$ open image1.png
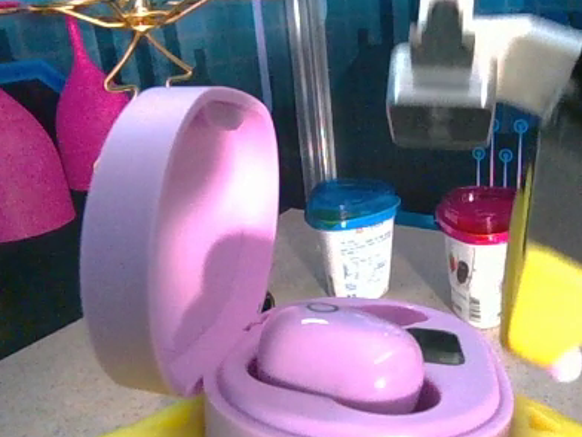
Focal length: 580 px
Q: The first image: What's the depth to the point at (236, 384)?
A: approx. 8 centimeters
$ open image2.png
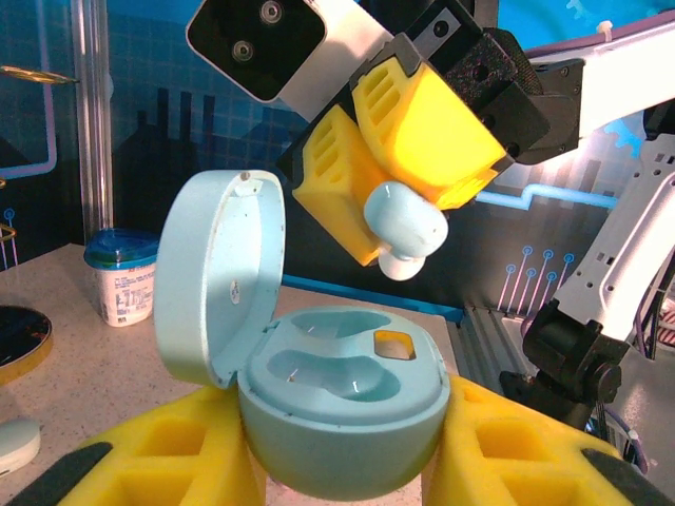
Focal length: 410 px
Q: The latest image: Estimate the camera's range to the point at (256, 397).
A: approx. 7 centimeters
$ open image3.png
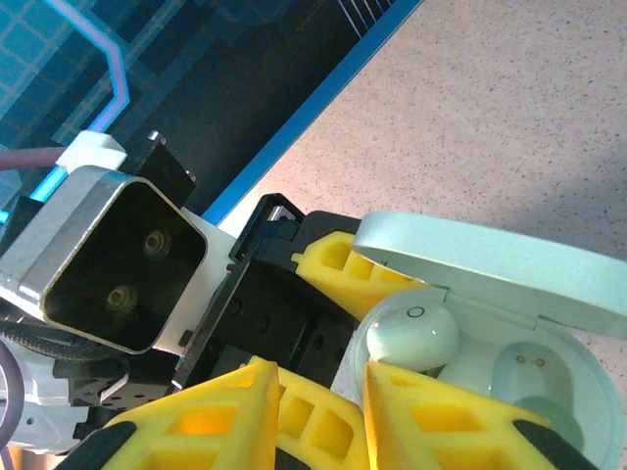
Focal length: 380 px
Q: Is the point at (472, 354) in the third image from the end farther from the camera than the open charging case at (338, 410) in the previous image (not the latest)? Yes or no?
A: yes
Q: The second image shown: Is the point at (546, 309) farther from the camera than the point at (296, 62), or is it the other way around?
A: the point at (546, 309)
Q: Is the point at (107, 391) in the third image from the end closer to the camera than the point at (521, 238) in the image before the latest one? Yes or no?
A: yes
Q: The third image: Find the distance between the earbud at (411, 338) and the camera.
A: approx. 9 centimeters
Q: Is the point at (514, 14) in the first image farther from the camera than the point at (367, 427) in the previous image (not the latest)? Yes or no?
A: yes
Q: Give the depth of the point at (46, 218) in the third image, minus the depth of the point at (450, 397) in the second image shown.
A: 2 centimeters
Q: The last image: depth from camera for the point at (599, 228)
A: approx. 32 centimeters
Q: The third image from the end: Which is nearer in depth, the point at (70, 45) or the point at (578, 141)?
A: the point at (578, 141)
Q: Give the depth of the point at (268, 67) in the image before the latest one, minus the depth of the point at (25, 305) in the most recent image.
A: 7 centimeters
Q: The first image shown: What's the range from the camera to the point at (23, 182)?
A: approx. 45 centimeters
